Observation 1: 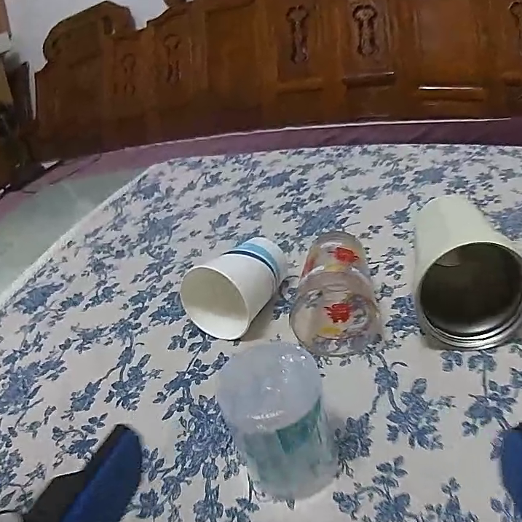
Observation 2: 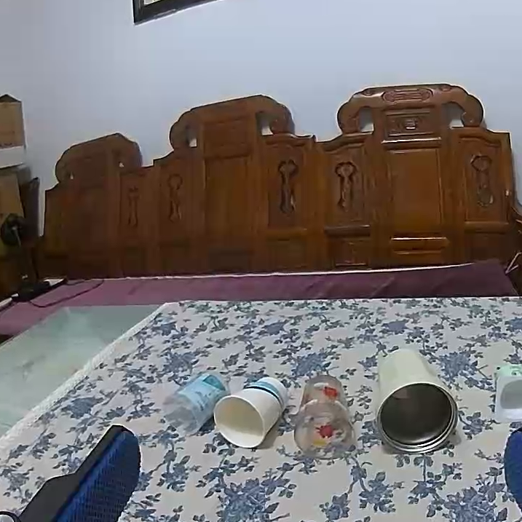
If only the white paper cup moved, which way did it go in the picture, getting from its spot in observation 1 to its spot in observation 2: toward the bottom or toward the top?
toward the bottom
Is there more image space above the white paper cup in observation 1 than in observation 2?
no
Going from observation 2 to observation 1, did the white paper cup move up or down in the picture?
up
